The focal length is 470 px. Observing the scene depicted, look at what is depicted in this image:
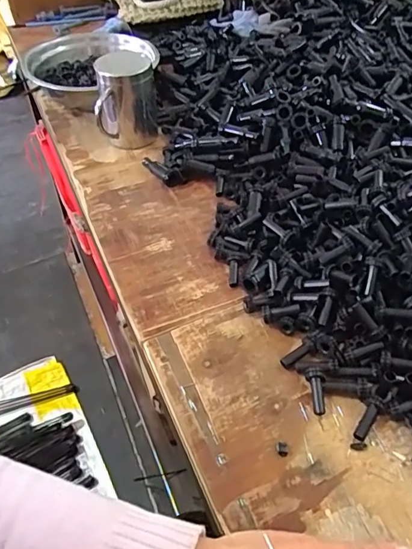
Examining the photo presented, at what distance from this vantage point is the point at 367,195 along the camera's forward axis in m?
0.488

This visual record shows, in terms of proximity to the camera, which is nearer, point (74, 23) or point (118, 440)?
point (74, 23)

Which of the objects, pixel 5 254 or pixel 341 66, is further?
pixel 5 254

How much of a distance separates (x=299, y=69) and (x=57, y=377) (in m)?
0.953

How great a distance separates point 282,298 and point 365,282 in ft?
0.272

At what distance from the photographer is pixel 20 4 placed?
972mm

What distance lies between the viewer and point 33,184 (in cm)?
166.8

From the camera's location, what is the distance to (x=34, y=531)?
332mm

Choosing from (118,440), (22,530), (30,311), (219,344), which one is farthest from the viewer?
(30,311)

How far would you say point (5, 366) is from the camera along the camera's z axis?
49.91 inches

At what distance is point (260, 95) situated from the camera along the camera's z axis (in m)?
0.688

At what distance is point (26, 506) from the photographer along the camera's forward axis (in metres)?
0.346

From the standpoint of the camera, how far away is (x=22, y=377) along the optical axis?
1.242m

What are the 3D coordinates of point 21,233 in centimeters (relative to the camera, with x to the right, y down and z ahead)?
(-60.1, -13.9, 153.2)

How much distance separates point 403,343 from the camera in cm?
43.0

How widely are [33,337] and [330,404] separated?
1.069 meters

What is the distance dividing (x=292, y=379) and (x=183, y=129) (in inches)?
16.28

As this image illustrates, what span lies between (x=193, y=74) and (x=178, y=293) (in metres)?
0.463

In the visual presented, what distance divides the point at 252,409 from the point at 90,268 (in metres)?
0.741

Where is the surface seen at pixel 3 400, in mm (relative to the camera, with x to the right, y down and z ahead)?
(-498, 304, 1210)

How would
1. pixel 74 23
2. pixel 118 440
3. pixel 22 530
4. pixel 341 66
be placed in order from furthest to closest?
pixel 118 440 > pixel 74 23 > pixel 341 66 > pixel 22 530

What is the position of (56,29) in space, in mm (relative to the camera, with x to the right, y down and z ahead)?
(-321, -527, 955)

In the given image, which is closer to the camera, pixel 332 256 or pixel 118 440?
pixel 332 256
